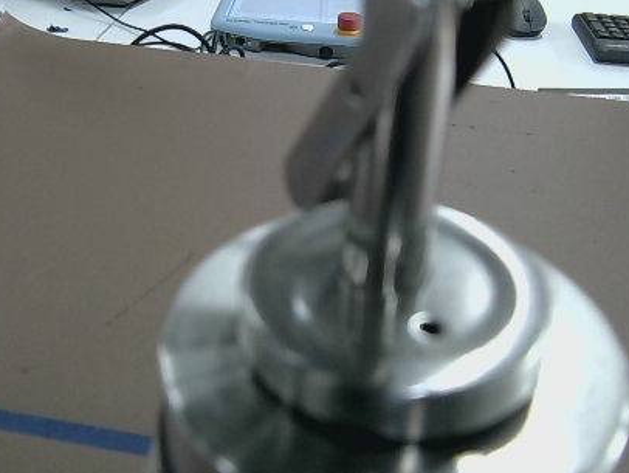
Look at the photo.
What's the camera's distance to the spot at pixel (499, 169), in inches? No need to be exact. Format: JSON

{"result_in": 20}

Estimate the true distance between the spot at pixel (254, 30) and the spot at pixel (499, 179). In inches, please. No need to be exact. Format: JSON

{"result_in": 19}

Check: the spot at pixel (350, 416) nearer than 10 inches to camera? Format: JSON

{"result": true}

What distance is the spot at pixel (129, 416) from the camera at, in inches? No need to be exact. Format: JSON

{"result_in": 12}

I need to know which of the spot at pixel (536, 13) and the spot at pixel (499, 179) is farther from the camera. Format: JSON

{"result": "spot at pixel (536, 13)"}

